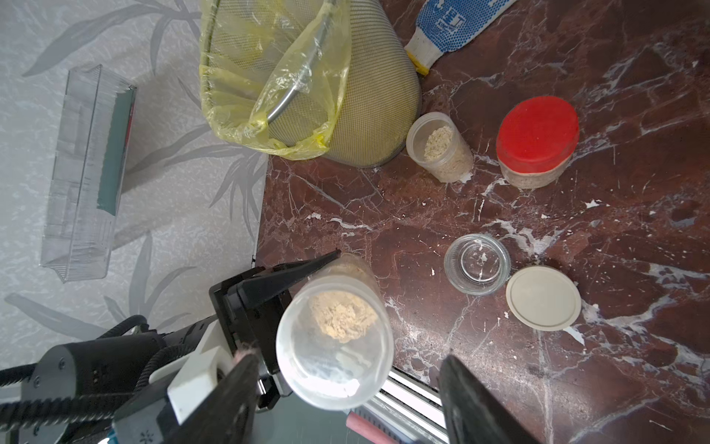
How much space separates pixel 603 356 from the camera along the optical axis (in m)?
0.309

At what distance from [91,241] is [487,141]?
757 mm

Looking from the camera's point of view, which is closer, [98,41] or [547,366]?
[547,366]

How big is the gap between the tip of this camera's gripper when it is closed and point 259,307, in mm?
133

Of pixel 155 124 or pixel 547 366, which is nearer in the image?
pixel 547 366

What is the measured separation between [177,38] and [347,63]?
579 millimetres

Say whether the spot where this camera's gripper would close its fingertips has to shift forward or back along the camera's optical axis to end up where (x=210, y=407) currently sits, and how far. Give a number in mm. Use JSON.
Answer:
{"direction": "back", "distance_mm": 27}

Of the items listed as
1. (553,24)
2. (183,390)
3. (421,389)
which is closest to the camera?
(183,390)

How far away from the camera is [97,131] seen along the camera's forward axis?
504 mm

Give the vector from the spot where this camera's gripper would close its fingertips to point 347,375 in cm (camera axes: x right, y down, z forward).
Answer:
(0.0, 1.5, 2.1)

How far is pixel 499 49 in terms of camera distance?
0.393m

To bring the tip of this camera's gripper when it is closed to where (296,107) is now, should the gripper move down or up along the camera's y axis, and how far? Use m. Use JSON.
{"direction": "up", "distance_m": 0.167}

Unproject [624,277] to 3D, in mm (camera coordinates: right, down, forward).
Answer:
(337, 61, 302)

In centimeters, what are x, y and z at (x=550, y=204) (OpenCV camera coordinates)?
(28.3, -2.5, 34.7)

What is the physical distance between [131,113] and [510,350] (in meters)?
0.751

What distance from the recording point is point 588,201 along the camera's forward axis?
12.75 inches

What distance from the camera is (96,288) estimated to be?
546 mm

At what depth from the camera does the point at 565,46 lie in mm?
346

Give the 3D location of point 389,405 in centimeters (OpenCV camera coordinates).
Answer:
(8.1, 32.0, 47.1)

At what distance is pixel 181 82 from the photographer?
23.94 inches

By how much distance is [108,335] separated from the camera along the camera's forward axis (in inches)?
8.71

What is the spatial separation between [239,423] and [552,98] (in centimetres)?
34.0

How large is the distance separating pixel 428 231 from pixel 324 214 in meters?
0.248

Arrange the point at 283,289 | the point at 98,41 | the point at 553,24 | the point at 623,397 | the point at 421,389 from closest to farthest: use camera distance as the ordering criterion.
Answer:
1. the point at 283,289
2. the point at 623,397
3. the point at 553,24
4. the point at 421,389
5. the point at 98,41

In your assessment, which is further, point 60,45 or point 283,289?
point 60,45

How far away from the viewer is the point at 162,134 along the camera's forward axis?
23.45 inches

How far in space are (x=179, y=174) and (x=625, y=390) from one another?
88.3cm
